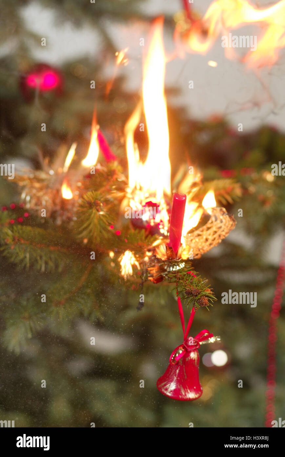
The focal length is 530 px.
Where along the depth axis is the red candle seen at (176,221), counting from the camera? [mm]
443mm
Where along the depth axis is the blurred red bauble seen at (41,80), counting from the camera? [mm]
634mm
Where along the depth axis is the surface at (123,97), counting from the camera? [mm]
681mm
